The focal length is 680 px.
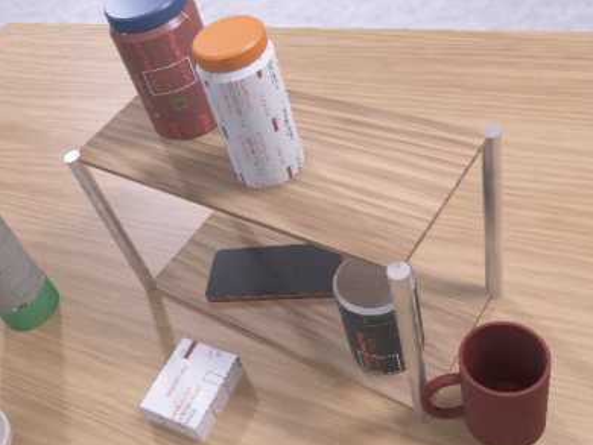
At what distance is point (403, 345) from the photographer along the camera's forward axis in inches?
21.52

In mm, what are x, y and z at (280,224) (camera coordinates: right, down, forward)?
(-13, 2, 544)

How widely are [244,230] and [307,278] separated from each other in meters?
0.129

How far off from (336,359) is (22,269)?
1.251ft

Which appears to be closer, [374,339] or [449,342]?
[374,339]

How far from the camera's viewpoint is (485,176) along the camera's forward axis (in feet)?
1.944

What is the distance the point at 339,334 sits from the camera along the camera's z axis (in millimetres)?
717

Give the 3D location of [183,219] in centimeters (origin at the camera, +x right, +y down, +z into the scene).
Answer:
(-15.2, -0.4, 90.0)

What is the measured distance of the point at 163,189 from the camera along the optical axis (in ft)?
1.994

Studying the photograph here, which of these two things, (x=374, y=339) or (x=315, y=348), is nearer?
(x=374, y=339)

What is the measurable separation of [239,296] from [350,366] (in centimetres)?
15.7

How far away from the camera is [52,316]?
2.726 feet

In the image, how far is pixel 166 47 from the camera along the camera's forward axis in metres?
0.571

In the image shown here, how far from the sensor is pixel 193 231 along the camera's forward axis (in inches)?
34.64

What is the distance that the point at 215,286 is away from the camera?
78.8 cm

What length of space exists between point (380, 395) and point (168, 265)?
320 millimetres
